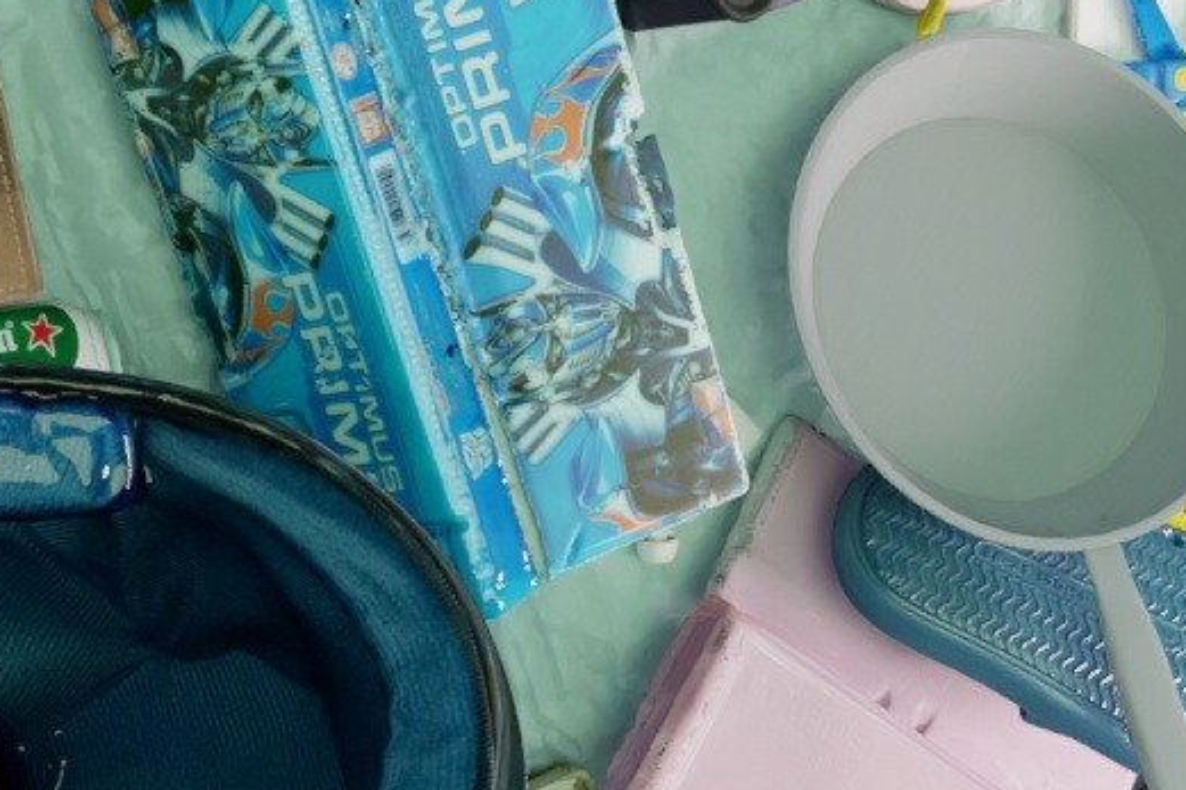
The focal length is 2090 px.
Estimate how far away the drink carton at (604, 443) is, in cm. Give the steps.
Edges: (521, 475), (733, 412)
Real size ≈ 8.1 cm
Size in the image = sqrt((733 - 521)^2 + (475 - 412)^2) = 221 px
Distance from the camera = focal length * real size / size in the image = 2090 * 8.1 / 221 = 76.6 cm
